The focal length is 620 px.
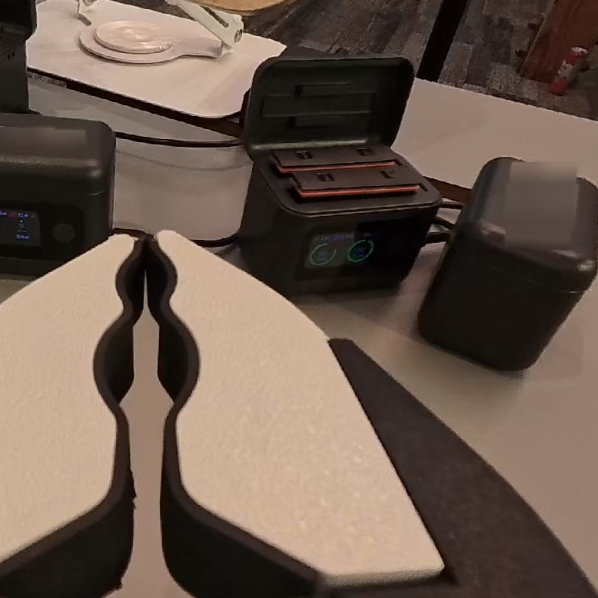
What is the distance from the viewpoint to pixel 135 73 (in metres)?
0.428

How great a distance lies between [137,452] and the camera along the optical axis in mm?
211

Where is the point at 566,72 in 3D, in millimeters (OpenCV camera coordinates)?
(873, -806, 2448)

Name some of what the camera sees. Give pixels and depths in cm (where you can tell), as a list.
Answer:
- shut charger turned away [512,263]
- lit display [21,207]: 23.2 cm

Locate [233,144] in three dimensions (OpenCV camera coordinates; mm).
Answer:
(-44, -93, 367)

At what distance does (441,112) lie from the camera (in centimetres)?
48.2

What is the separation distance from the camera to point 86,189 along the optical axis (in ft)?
0.765

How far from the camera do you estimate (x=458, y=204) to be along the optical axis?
380 mm

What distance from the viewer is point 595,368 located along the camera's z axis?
0.993ft

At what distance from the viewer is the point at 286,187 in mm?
267

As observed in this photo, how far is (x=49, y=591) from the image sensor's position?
6.5 centimetres
